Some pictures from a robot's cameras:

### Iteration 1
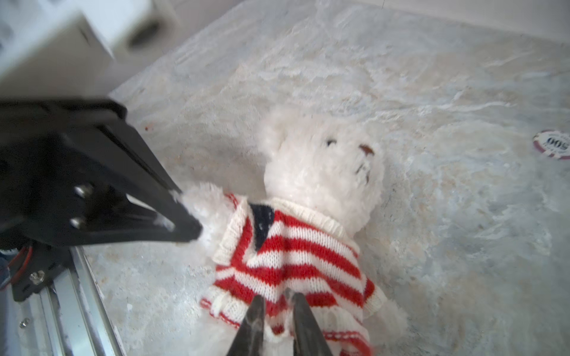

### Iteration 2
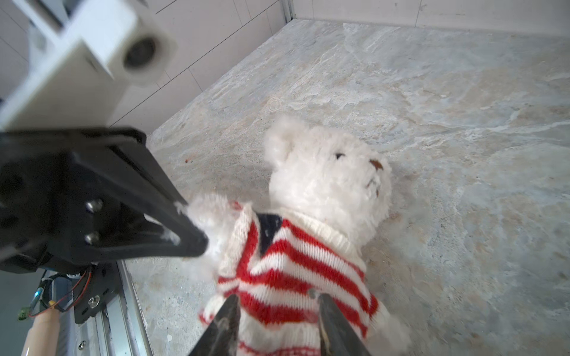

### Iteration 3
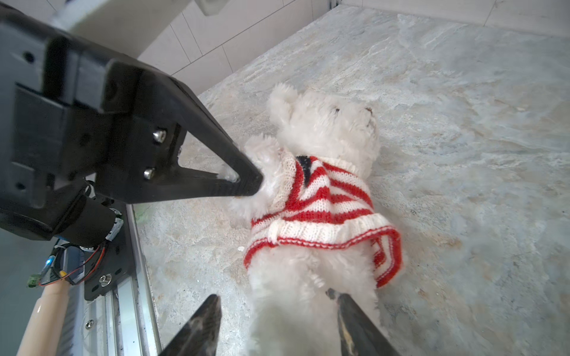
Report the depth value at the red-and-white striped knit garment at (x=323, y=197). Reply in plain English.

5.3 inches or so.

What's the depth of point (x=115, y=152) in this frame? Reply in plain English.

Depth: 4.0 inches.

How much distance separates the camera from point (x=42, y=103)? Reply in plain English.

Approximately 2.8 inches.

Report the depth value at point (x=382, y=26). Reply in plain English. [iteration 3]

Around 18.3 inches.

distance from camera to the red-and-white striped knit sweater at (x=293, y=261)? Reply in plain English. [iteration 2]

4.7 inches or so.

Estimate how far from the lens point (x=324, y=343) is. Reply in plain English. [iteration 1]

Roughly 2.5 inches from the viewpoint.

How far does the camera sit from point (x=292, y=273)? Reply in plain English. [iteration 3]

Somewhere near 4.7 inches.

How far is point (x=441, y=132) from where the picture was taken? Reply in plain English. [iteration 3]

About 11.1 inches from the camera.

